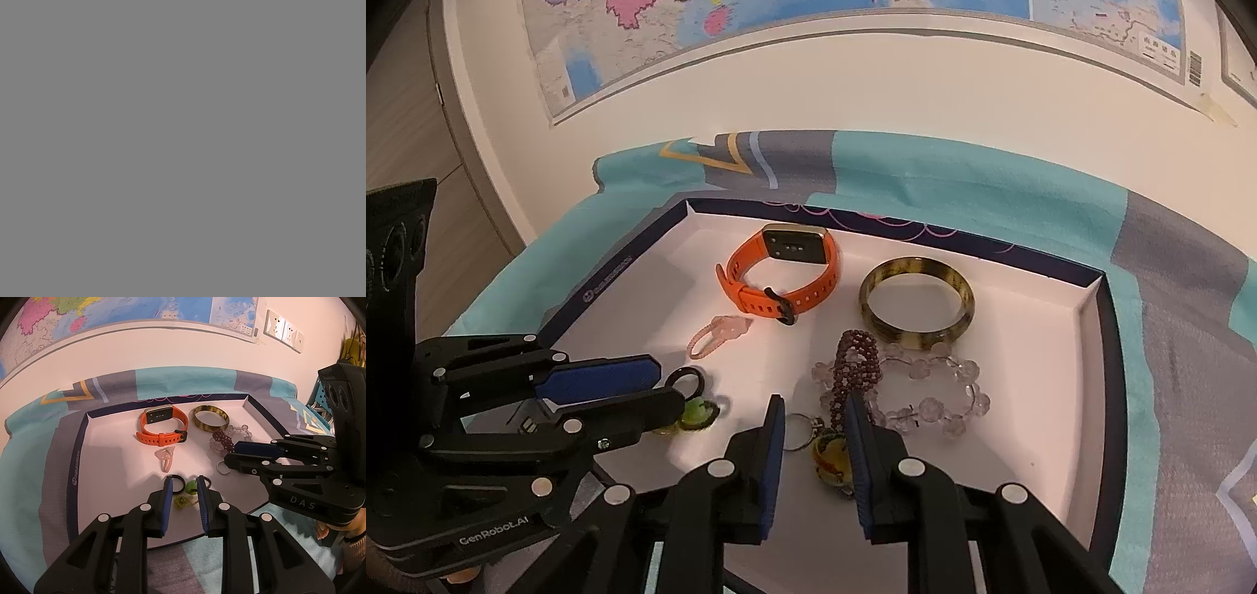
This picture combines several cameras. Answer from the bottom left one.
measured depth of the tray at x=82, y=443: 5.7 in
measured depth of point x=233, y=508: 2.9 in
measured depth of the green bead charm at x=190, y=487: 5.3 in
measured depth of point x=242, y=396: 9.9 in
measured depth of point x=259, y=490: 5.8 in
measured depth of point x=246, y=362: 12.7 in
